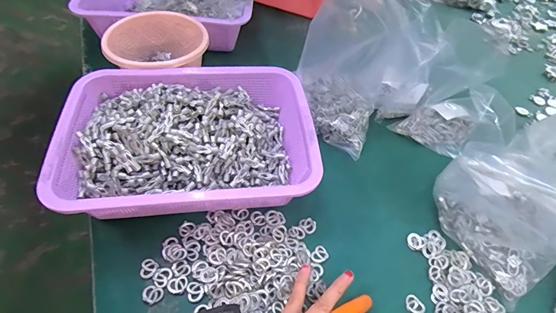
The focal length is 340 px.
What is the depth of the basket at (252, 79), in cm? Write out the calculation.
Endpoints: (38, 176), (323, 167)
Real size ≈ 36.6 cm
Size in the image = √((323 − 38)² + (176 − 167)²) = 285 px
Depth = focal length × real size ÷ size in the image = 340 × 36.6 ÷ 285 = 43.7 cm
